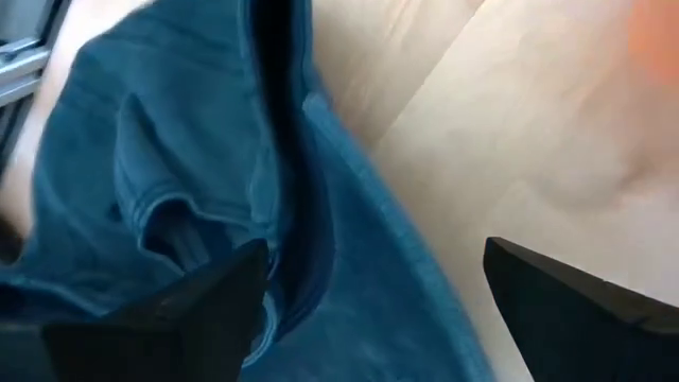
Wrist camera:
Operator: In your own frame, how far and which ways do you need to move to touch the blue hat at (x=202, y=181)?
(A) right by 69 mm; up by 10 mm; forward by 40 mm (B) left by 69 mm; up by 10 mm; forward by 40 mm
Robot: B
